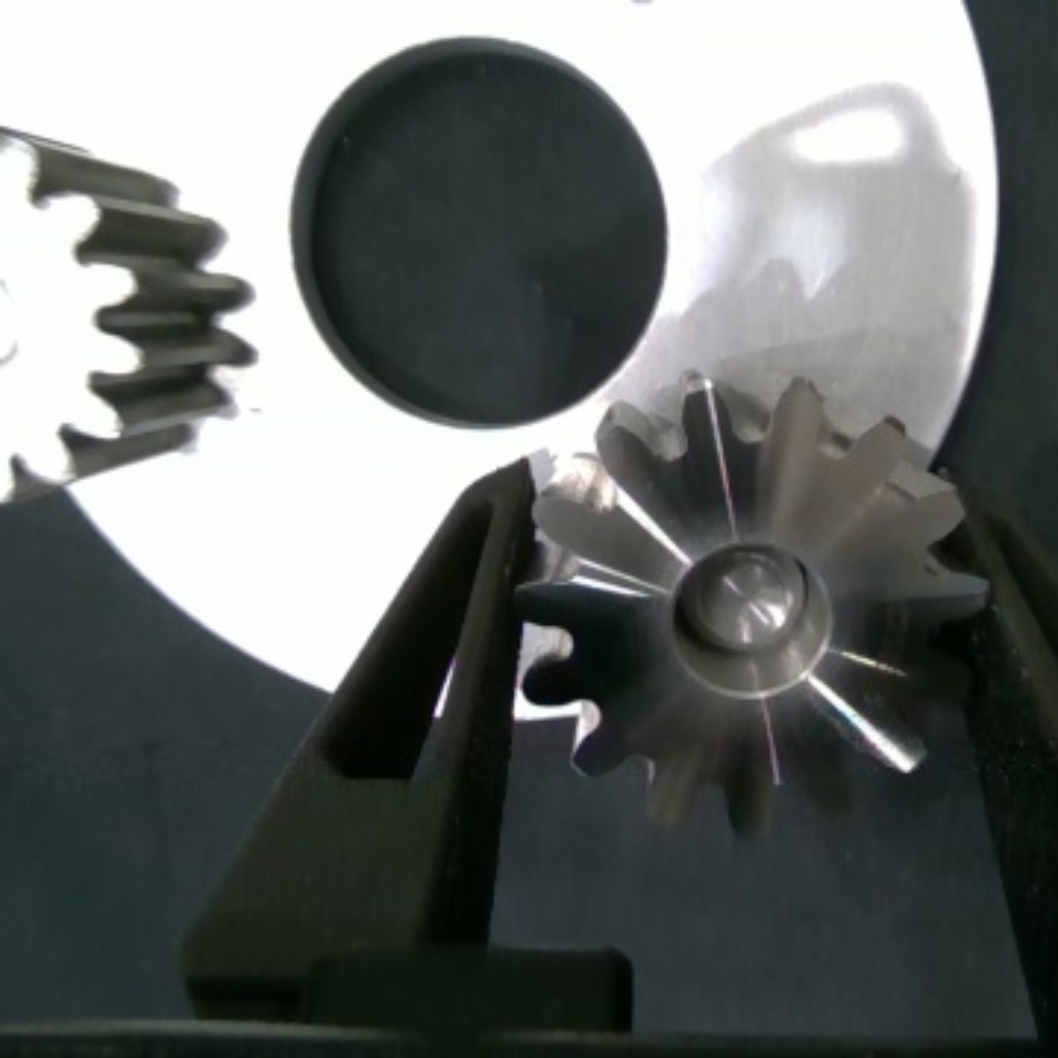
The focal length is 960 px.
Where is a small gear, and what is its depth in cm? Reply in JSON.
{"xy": [745, 586], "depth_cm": 10.1}
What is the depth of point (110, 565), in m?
0.15
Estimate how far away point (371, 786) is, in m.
0.07
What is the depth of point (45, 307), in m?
0.10
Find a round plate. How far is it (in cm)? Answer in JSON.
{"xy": [803, 104], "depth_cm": 12.6}
